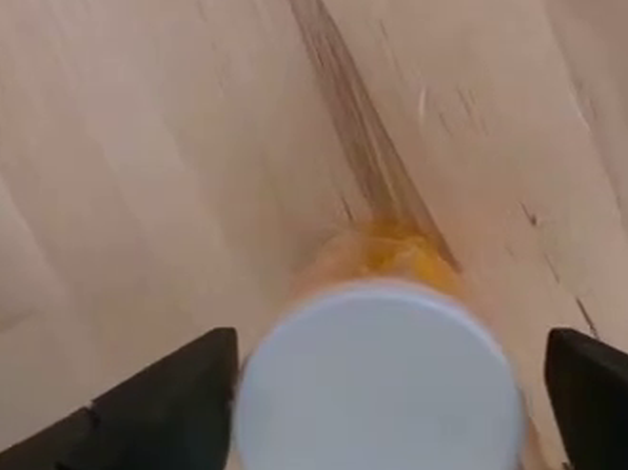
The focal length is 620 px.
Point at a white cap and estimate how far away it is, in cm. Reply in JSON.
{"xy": [377, 421], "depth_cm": 8.9}
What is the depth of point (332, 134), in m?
0.149
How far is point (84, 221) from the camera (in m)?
0.158
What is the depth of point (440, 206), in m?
0.151
